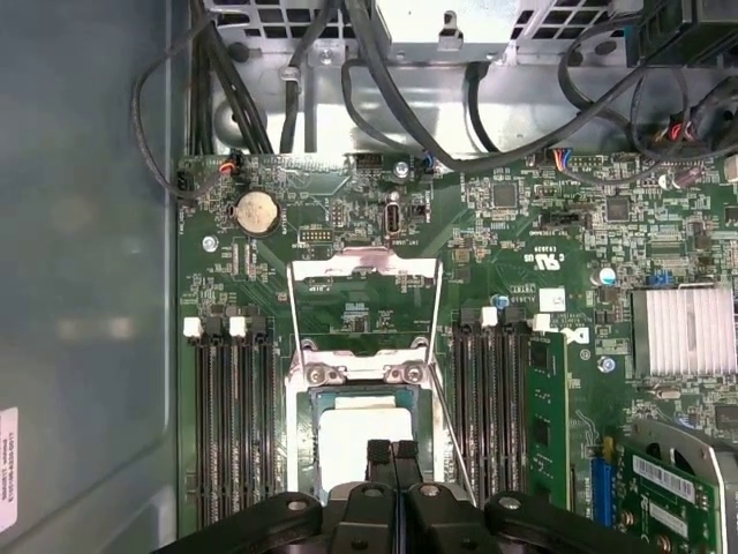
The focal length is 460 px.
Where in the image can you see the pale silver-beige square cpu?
(363, 444)

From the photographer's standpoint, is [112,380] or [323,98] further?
[323,98]

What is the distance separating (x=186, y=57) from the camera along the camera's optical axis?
234 millimetres

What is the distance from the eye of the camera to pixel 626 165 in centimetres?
23.2

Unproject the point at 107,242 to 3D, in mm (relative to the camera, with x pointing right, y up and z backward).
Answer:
(-93, 14, -164)

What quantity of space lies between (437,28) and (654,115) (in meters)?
0.156

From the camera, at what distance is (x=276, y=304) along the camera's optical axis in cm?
22.3

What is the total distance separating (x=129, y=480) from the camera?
0.581 ft

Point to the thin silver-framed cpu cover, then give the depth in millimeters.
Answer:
(363,268), 223 millimeters

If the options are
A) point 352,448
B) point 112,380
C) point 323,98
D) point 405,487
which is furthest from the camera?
point 323,98

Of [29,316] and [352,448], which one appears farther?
[352,448]

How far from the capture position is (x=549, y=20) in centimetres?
22.2

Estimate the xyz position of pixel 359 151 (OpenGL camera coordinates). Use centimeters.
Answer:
(-0.4, 6.9, -24.2)

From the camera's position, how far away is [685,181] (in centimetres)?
22.7

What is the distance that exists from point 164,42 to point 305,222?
10.8cm

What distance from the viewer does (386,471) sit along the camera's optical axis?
134 mm

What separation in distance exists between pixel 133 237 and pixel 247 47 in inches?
4.89

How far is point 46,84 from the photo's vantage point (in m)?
0.128

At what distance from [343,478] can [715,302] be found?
0.199 meters
